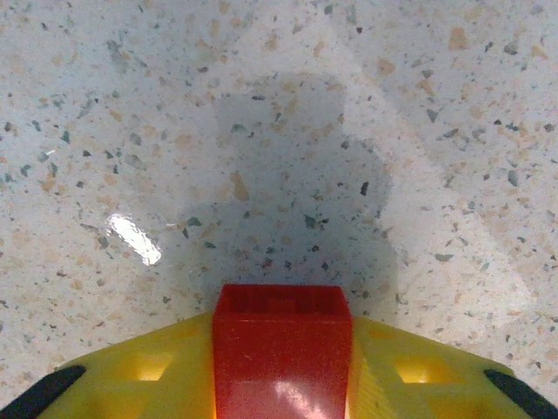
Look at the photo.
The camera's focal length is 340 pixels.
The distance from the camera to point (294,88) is 7.8 centimeters.
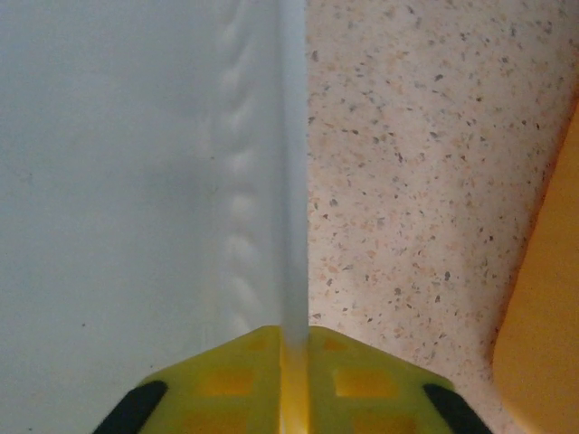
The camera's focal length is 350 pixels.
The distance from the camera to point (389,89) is 14.7 centimeters.
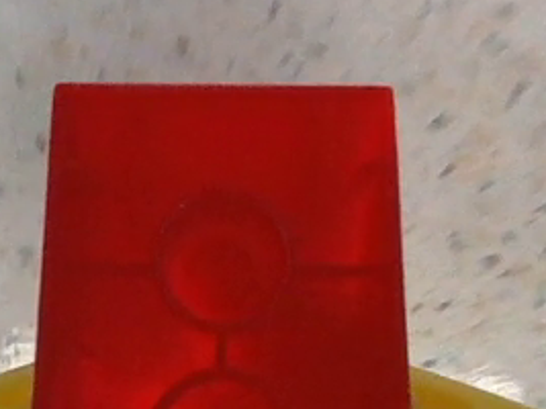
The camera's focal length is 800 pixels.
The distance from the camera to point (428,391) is 8.5 centimeters.
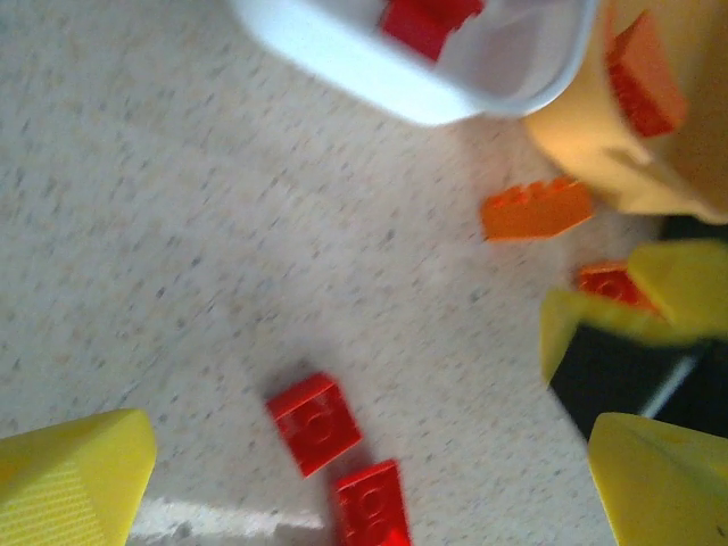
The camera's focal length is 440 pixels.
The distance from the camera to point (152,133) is 18.1 centimeters.
